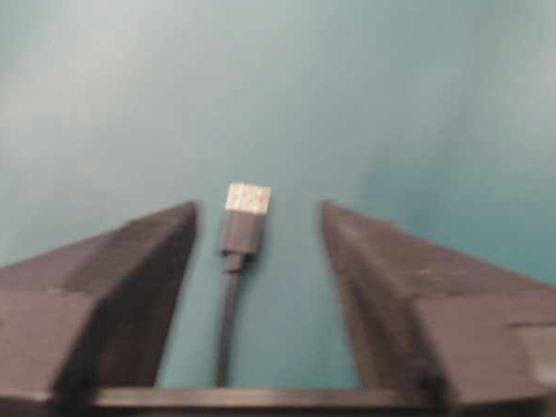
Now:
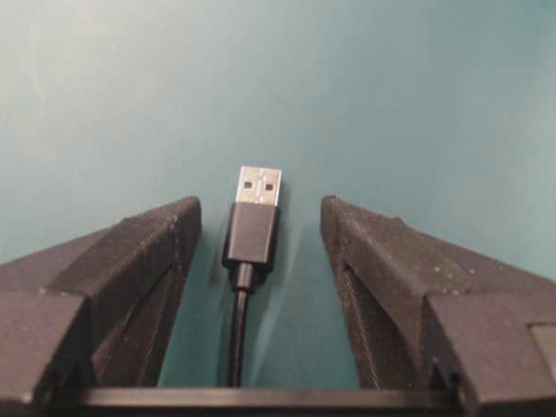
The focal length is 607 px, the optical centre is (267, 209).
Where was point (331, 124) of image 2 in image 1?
[295, 190]
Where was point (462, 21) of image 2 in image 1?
[395, 119]
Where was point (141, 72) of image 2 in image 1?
[155, 142]
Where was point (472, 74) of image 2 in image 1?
[400, 159]
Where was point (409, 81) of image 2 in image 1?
[353, 162]
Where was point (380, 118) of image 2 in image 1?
[331, 187]
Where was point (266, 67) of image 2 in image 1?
[249, 145]
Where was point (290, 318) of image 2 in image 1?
[259, 328]
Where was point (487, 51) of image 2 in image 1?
[412, 143]
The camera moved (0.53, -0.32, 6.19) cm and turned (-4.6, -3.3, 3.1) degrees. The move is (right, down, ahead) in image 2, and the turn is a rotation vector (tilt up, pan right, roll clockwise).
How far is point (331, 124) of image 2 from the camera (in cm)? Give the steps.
Same point in image 1: (295, 190)
Lens distortion: small
With the camera's turn undone = (295, 190) rotated by (4.6, 3.3, -3.1) degrees = (328, 138)
Parallax in y = 138 − 124 = 14 px
Pixels from centre = 138 − 209 = -71 px
Depth = (focal length × move down − pixels from centre × move ahead) / parallax = (607 × (-0.32) − (-71) × 6.19) / 14 = (-194.24 − (-439.49)) / 14 = 245.25 / 14 = 17.5 cm
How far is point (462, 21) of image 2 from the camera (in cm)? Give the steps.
Same point in image 1: (395, 119)
Lens distortion: small
With the camera's turn undone = (395, 119) rotated by (4.6, 3.3, -3.1) degrees = (428, 59)
Parallax in y = 59 − 21 = 38 px
Pixels from centre = 59 − 209 = -150 px
Depth = (focal length × move down − pixels from centre × move ahead) / parallax = (607 × (-0.32) − (-150) × 6.19) / 38 = (-194.24 − (-928.5)) / 38 = 734.26 / 38 = 19.3 cm
